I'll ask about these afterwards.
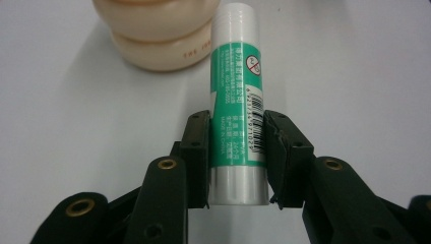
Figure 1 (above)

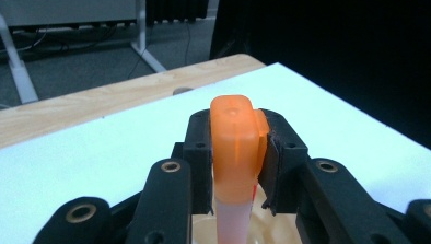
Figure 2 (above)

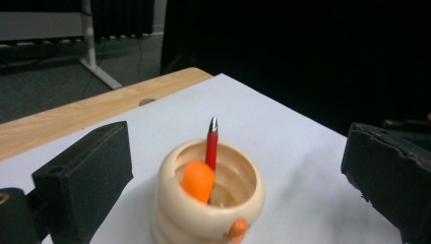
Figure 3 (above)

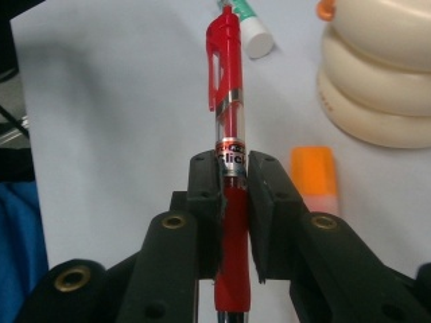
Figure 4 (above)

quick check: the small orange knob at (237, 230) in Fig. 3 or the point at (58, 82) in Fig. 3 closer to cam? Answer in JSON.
{"answer": "small orange knob at (237, 230) in Fig. 3"}
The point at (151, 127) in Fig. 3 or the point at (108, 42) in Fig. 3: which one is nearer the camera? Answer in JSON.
{"answer": "point at (151, 127) in Fig. 3"}
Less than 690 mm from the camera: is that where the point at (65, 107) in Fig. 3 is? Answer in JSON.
{"answer": true}
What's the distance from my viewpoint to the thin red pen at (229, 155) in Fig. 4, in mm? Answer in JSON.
{"answer_mm": 89}
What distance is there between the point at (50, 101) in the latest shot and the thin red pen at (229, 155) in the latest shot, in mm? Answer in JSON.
{"answer_mm": 274}
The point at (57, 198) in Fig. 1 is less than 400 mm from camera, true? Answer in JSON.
{"answer": true}
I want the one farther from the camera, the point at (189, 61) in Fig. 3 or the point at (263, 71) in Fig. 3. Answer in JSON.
{"answer": "point at (189, 61) in Fig. 3"}
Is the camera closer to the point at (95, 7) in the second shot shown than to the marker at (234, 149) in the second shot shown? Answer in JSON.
{"answer": false}
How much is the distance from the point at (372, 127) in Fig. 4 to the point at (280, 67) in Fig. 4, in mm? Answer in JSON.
{"answer_mm": 102}
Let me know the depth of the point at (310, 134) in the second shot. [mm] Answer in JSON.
{"answer_mm": 366}
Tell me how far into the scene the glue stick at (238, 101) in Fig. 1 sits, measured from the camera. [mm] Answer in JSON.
{"answer_mm": 81}
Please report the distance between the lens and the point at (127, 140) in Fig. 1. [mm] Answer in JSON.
{"answer_mm": 170}
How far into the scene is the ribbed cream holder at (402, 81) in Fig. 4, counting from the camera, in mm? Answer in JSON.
{"answer_mm": 145}
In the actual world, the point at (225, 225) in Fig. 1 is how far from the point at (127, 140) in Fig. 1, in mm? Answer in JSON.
{"answer_mm": 95}
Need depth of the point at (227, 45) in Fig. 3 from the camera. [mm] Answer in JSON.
{"answer_mm": 1306}
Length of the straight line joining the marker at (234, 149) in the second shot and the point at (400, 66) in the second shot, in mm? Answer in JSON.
{"answer_mm": 1037}
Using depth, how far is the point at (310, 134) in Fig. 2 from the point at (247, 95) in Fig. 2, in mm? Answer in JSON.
{"answer_mm": 123}
